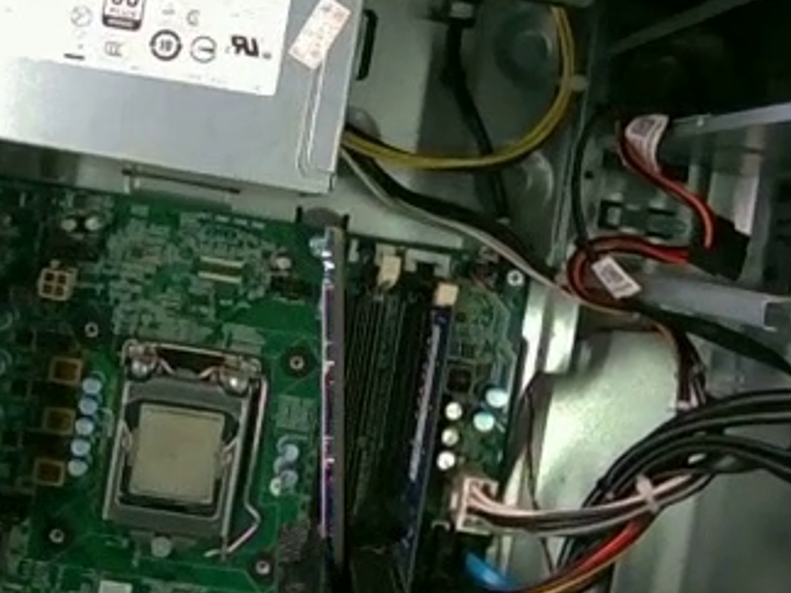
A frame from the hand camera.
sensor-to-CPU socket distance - 34.4 cm
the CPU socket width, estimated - 4.5 cm
